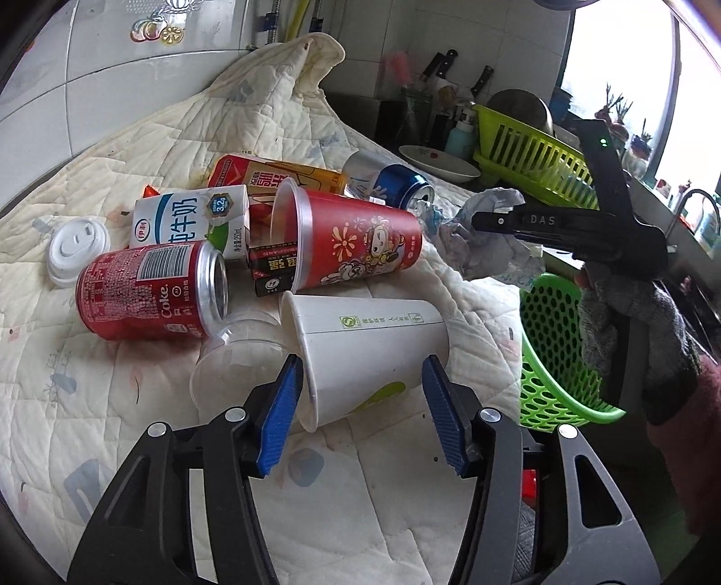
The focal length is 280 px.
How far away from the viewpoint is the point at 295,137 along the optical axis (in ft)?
1.40

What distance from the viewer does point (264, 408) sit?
0.08m

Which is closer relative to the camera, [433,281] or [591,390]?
[433,281]

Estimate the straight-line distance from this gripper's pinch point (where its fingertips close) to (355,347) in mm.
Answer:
15

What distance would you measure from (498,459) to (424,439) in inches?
4.28

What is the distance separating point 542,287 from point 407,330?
384 millimetres

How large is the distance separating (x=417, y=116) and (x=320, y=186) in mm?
589

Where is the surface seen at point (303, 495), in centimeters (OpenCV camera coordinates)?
(-3.1, 10.9, 11.7)

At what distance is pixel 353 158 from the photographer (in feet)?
1.06

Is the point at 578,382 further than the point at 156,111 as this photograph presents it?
Yes

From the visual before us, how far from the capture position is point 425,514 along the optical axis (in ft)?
0.38

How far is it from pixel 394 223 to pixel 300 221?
83 millimetres

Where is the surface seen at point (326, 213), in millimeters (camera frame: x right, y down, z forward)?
(-25, -51, 180)

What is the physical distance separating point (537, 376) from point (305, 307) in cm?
26.7

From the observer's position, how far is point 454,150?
24.46 inches

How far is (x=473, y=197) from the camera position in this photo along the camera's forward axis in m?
0.24

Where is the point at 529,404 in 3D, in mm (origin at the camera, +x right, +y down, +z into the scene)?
(214, 146, 290)

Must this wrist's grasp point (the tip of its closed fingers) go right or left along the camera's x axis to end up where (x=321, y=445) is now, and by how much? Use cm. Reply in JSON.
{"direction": "left", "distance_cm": 2.3}

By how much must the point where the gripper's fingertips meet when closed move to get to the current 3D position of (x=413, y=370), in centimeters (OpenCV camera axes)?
(2.6, 0.6, 0.8)

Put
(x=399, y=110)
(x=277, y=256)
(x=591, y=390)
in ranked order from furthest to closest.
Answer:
(x=399, y=110)
(x=591, y=390)
(x=277, y=256)

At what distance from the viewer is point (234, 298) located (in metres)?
0.21

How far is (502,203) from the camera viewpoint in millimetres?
221

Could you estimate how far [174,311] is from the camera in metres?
0.13

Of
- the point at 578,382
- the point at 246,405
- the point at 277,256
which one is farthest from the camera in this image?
the point at 578,382

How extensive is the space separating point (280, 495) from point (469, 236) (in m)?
0.24

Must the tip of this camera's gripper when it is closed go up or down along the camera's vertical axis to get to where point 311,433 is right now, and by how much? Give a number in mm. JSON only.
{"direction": "down", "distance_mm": 48}
